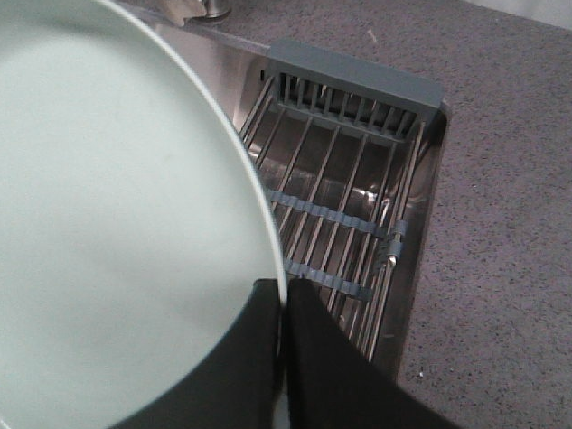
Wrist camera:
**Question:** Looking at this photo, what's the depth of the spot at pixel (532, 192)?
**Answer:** 418 mm.

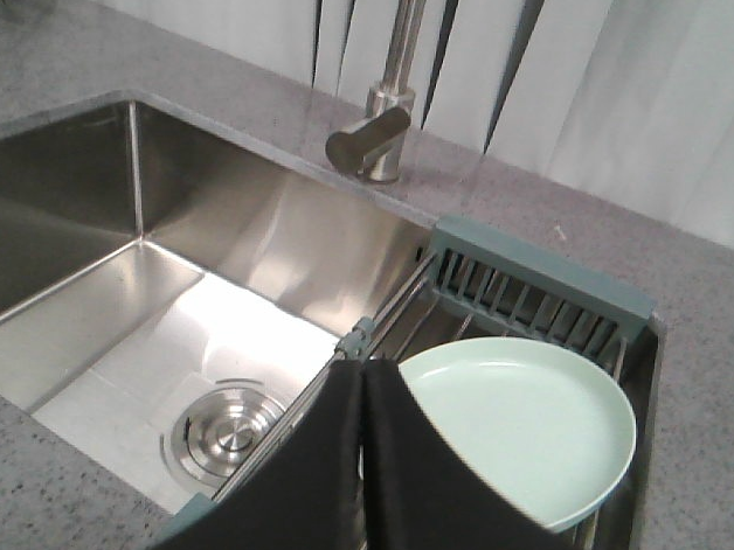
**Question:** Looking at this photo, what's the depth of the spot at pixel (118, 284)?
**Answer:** 678 mm.

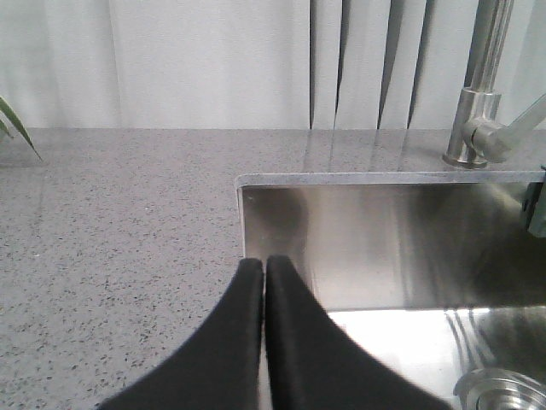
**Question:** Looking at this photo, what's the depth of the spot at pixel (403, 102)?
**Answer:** 642 mm.

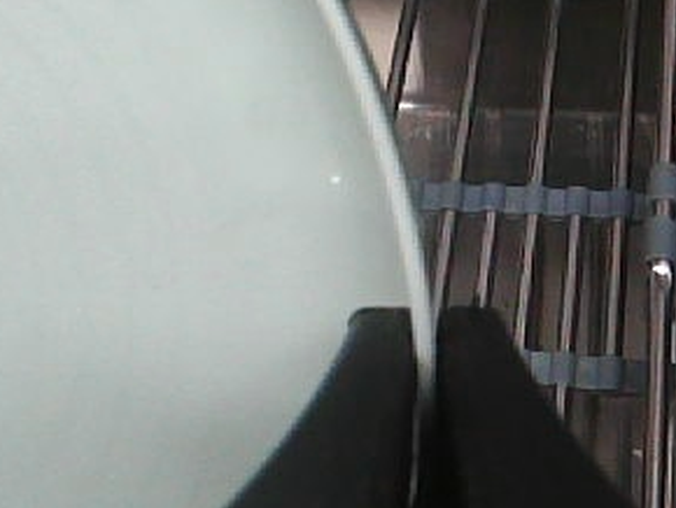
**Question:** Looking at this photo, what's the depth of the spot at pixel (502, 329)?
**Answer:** 112 mm.

